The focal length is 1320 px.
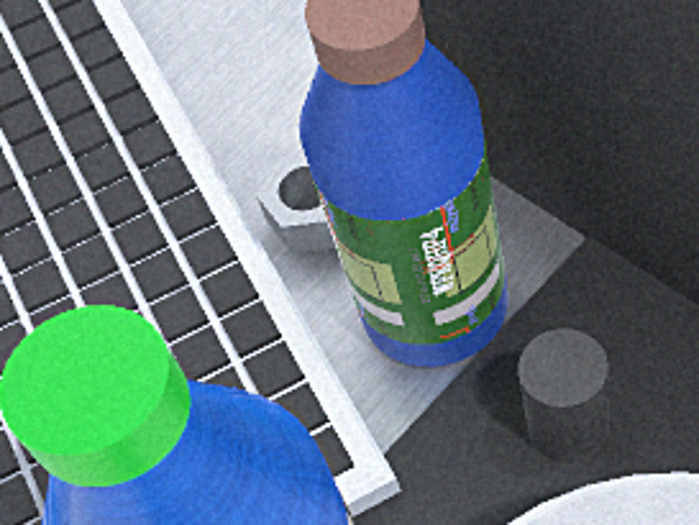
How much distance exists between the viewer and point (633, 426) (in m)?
0.427

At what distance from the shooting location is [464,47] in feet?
1.468

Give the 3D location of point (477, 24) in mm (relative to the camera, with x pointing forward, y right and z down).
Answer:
(431, 42, -76)

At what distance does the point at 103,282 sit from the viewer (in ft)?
1.570

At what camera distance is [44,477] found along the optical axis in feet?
1.437

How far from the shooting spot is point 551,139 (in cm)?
44.6

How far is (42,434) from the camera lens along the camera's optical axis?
0.762ft

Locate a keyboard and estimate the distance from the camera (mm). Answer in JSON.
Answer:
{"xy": [3, 157], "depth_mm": 521}

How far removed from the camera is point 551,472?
0.423 metres

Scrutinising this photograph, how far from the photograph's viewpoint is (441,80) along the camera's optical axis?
37.0cm
